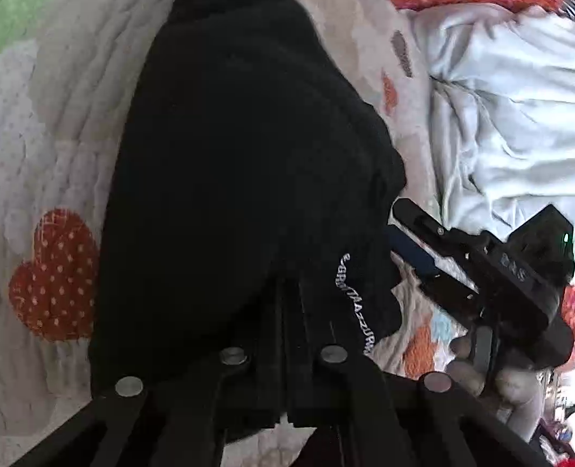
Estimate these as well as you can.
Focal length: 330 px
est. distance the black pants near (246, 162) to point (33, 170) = 3.2 inches
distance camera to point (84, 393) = 3.9 inches
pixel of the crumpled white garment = (548, 130)
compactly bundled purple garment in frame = No
